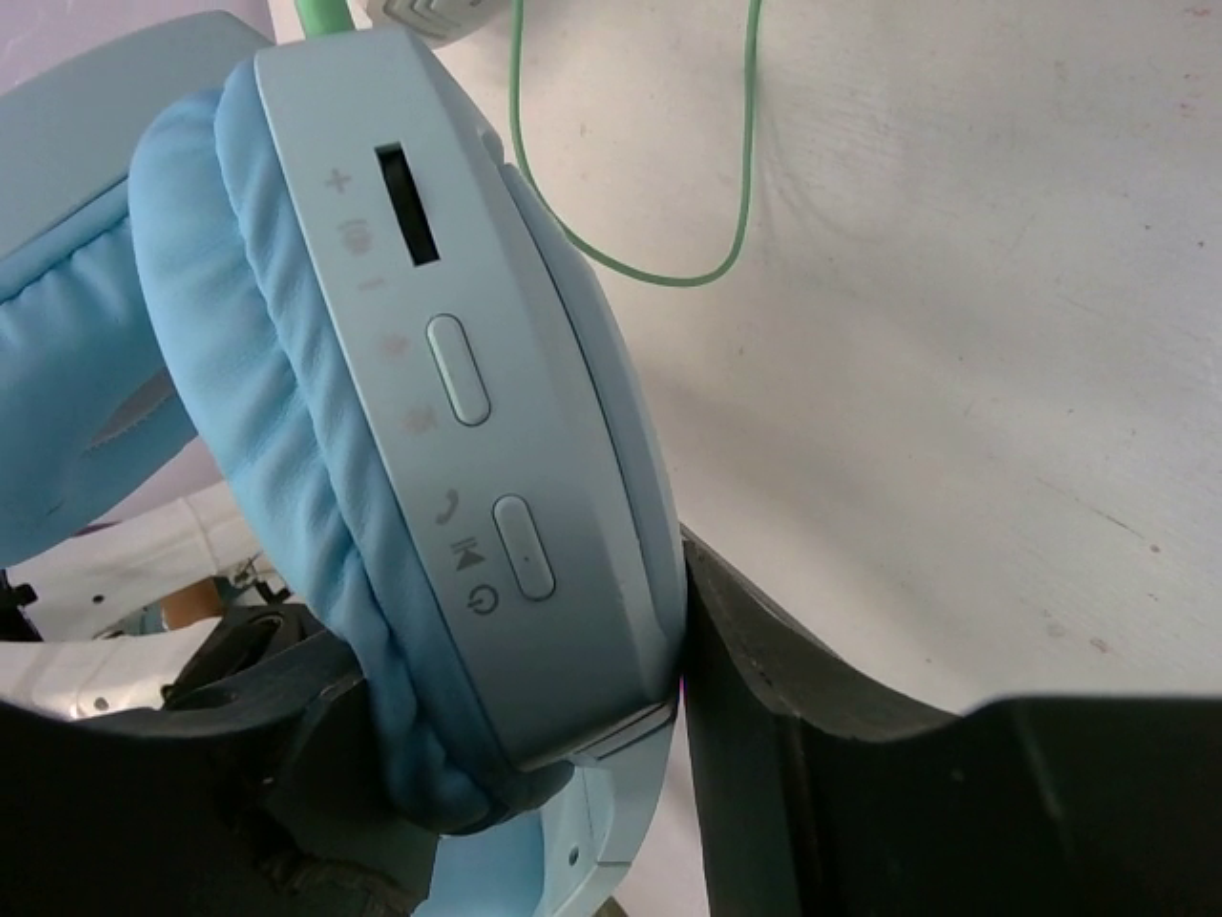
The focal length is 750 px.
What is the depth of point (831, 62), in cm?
26.7
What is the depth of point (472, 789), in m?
0.094
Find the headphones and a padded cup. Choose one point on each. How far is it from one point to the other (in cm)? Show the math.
Headphones: at (319, 281), depth: about 8.6 cm
Padded cup: at (256, 363), depth: about 9.0 cm
Difference in the image plane: about 1.3 cm
Depth difference = 9.0 - 8.6 = 0.4 cm
Total distance = sqrt(difference in the image plane^2 + depth difference^2) = sqrt(1.3^2 + 0.4^2) = 1.4 cm
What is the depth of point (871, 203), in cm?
27.7
